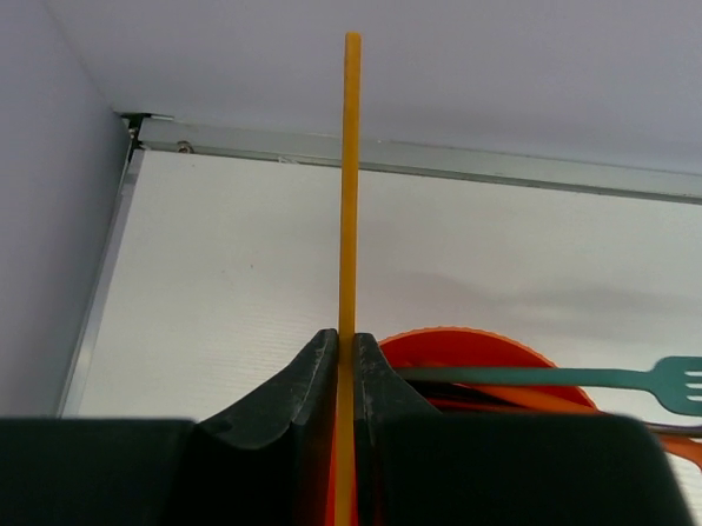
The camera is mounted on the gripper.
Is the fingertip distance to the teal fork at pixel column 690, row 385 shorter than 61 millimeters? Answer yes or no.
no

